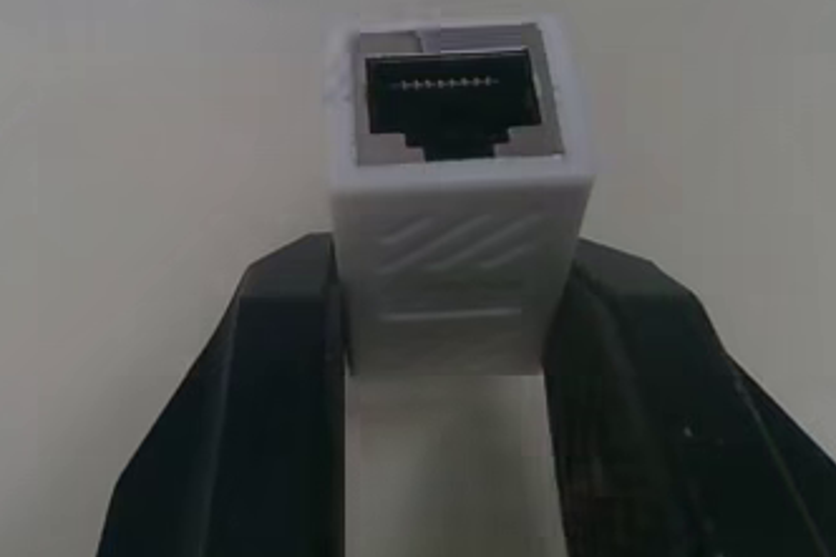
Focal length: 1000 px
range to the white coupler at pixel <454, 212> (inches): 3
